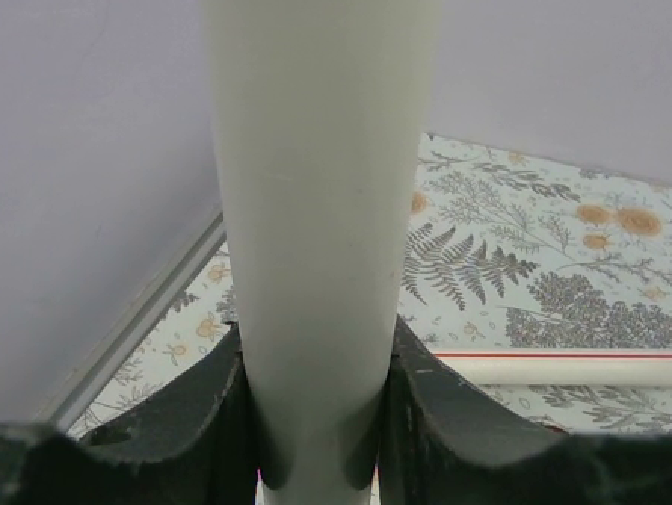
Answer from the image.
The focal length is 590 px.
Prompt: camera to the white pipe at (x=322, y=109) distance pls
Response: 2.6 inches, roughly.

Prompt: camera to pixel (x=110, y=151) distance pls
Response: 17.9 inches, roughly.

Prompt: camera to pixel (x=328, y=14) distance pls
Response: 2.3 inches, roughly.

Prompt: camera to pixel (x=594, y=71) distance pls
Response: 21.4 inches, roughly.

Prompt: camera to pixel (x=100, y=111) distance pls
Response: 17.0 inches, roughly.

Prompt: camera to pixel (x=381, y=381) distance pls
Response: 4.1 inches, roughly.

